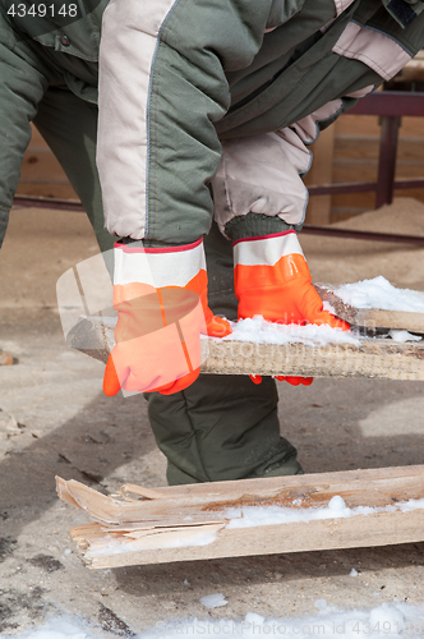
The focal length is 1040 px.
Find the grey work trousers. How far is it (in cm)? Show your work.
Position in the image: (211, 401)
Endpoints: (54, 87), (253, 474)
Span in pixels = √((253 - 54)² + (474 - 87)²) = 435 px
Physical span ≈ 75.8 cm
Depth = focal length · physical span / span in pixels = 1040 · 75.8 / 435 = 181.2 cm
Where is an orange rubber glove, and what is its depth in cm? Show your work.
Position in the image: (160, 318)
Endpoints: (148, 391), (169, 248)
Span in pixels = √((169 - 148)² + (391 - 248)²) = 145 px
Physical span ≈ 19.9 cm
Depth = focal length · physical span / span in pixels = 1040 · 19.9 / 145 = 142.7 cm
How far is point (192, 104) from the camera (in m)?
1.386
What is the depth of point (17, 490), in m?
1.875
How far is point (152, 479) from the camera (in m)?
1.958
